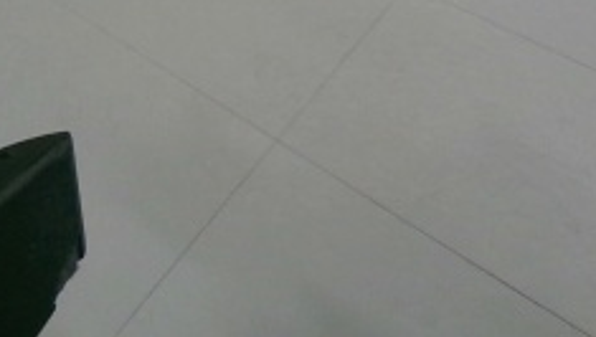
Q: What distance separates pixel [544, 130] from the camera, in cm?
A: 19.9
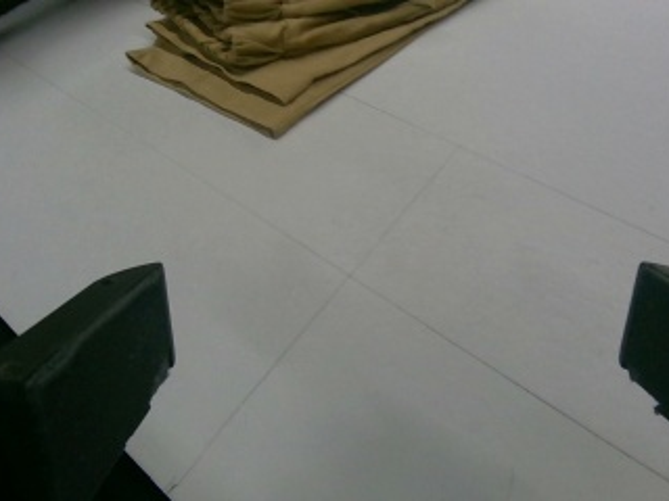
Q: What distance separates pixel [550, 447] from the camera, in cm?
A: 15.8
